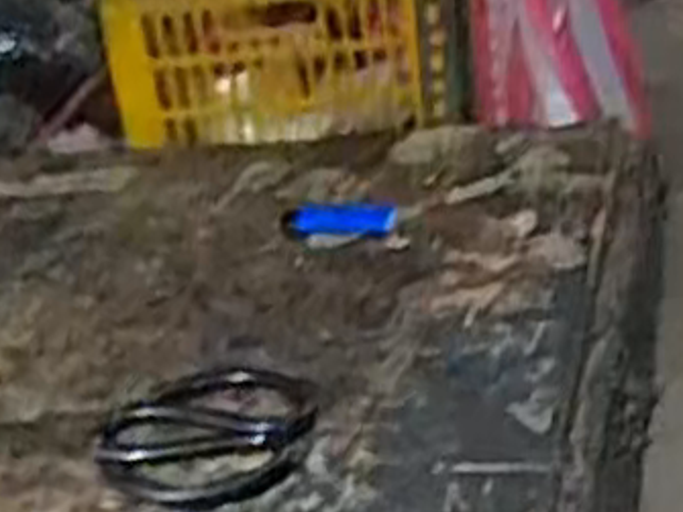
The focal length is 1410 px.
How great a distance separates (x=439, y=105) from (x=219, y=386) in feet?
1.150

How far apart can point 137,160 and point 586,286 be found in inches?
17.03

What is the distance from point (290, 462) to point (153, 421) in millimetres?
89

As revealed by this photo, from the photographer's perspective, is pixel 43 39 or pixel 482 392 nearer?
pixel 482 392

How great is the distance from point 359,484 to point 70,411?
0.616 feet

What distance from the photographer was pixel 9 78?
132.5 centimetres

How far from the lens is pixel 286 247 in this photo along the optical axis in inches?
35.60

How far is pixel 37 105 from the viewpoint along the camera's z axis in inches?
52.78

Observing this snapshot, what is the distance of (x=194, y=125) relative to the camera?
46.10 inches

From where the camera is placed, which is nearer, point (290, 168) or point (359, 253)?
point (359, 253)

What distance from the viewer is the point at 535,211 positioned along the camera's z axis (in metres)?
0.880

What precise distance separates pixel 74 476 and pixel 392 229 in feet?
0.869

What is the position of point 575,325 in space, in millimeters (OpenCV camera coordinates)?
(131, 39, 781)

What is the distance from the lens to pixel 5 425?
0.790 metres

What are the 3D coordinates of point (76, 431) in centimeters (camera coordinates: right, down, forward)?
(-13.9, 9.3, 75.9)

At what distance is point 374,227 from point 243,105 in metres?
0.309

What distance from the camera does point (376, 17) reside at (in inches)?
43.79

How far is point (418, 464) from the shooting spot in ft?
2.224

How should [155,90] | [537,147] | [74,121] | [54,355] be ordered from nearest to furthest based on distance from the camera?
[54,355] < [537,147] < [155,90] < [74,121]

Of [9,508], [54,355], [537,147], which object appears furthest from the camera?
[537,147]

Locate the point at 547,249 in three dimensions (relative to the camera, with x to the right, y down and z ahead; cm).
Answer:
(12.3, -0.4, 83.6)

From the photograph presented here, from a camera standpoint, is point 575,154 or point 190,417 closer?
point 190,417

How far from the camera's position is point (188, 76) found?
117.9cm
